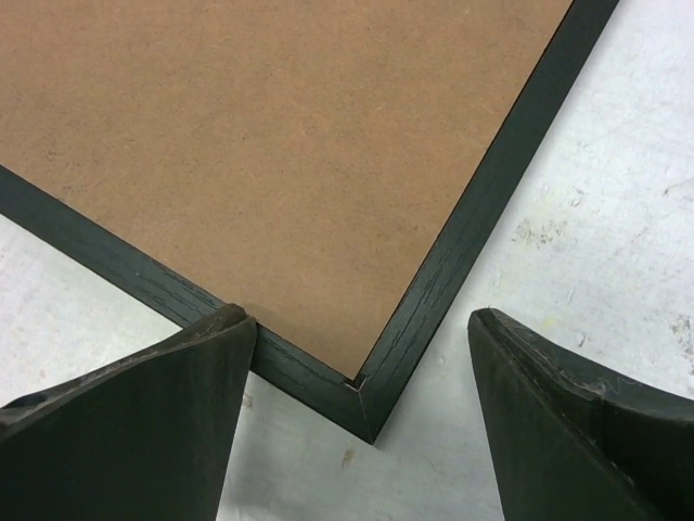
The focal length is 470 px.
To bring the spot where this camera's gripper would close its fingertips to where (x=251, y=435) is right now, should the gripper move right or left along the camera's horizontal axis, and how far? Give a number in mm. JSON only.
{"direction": "left", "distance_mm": 36}

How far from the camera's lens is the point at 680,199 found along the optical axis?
17.2cm

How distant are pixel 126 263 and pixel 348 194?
0.084 metres

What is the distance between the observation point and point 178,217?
175mm

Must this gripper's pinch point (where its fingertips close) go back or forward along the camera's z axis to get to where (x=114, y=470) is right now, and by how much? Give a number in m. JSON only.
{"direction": "back", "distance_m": 0.077}

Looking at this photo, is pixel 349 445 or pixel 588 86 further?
pixel 588 86

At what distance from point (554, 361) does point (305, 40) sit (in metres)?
0.156

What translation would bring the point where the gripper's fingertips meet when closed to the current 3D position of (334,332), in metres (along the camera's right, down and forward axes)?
(-0.008, 0.007, 0.014)

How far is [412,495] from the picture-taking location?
0.153 metres

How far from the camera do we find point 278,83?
18.5 cm

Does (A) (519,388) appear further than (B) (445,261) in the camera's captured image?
No

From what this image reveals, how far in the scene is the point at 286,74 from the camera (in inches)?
7.32

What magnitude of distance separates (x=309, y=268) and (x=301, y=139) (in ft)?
0.164

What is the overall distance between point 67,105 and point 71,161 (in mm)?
24

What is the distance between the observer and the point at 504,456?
11.4cm

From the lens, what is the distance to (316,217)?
17.3cm

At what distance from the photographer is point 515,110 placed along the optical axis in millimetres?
180

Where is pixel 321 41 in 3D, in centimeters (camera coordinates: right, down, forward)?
(-1.0, -8.8, 18.9)

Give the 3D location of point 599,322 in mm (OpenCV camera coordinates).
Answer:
(90, 22, 163)

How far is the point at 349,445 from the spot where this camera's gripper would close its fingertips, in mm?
45

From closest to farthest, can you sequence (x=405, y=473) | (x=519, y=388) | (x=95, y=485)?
(x=95, y=485) → (x=519, y=388) → (x=405, y=473)

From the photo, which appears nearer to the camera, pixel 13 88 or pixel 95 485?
pixel 95 485

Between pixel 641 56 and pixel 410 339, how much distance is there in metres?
0.152

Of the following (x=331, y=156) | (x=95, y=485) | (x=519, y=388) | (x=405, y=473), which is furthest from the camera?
(x=331, y=156)

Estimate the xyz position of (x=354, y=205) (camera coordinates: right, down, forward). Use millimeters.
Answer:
(3, -20, 173)

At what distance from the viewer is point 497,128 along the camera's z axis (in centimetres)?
17.8
